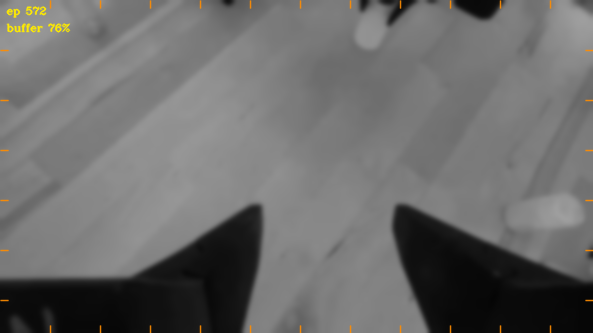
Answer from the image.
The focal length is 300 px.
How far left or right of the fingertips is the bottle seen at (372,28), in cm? 7 cm right
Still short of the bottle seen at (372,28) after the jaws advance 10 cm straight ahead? yes
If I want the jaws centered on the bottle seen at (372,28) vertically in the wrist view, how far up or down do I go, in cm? 9 cm up
